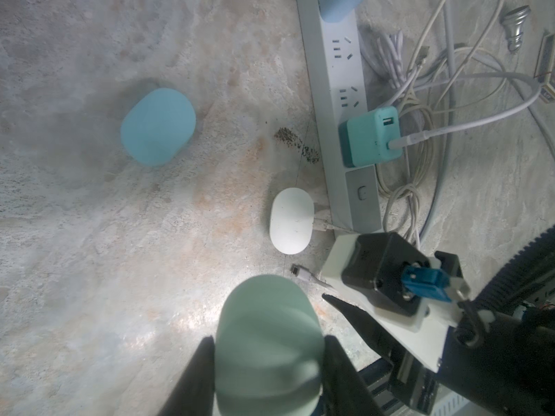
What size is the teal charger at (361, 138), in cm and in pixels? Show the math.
Physical size ≈ 5.2 cm
Edge pixels: (340, 143), (399, 131)
Size in pixels = √((399 − 340)² + (143 − 131)²) = 60 px
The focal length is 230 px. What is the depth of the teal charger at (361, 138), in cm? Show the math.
Depth = focal length × physical size ÷ size in pixels = 230 × 5.2 ÷ 60 = 19.9 cm
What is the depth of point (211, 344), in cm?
8.6
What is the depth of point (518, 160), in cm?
39.7
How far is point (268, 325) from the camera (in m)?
0.080
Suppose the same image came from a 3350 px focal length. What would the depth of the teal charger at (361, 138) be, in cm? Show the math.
Depth = focal length × physical size ÷ size in pixels = 3350 × 5.2 ÷ 60 = 290.3 cm
